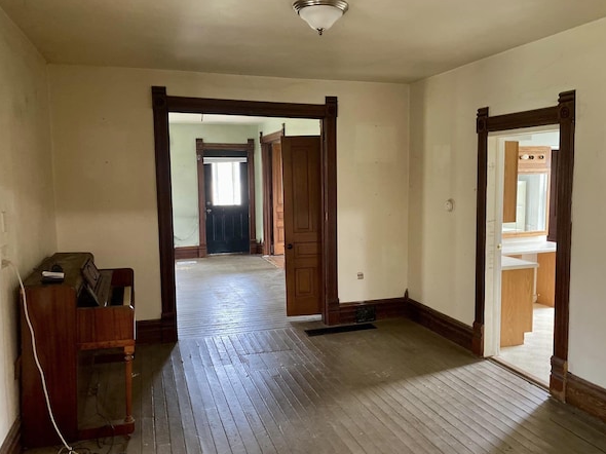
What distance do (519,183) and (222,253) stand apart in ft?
19.1

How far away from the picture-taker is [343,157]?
5.02 m

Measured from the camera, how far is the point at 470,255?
14.0ft

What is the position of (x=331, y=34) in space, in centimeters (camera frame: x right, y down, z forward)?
(20, -134, 330)

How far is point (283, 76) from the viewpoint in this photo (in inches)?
185

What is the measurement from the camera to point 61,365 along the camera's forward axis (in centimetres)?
284

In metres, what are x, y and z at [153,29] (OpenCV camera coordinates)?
(-0.99, -1.31, 3.15)

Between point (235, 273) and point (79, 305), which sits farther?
point (235, 273)

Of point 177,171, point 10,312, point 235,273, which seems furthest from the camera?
point 177,171

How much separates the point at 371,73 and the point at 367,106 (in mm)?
504

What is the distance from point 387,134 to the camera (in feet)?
16.8

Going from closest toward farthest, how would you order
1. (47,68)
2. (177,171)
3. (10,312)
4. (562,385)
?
(10,312) < (562,385) < (47,68) < (177,171)

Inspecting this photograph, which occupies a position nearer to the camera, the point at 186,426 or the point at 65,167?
the point at 186,426

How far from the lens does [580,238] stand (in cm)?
318

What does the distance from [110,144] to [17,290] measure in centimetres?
187

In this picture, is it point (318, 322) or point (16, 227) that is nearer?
point (16, 227)

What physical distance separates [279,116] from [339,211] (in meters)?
1.16

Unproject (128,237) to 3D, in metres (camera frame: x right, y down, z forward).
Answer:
(-1.62, 0.10, 4.45)

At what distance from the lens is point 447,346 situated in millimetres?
4438

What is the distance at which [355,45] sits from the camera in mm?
3581

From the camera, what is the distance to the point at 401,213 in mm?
5269

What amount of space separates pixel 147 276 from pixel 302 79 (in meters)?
2.46

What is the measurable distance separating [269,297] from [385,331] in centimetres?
193
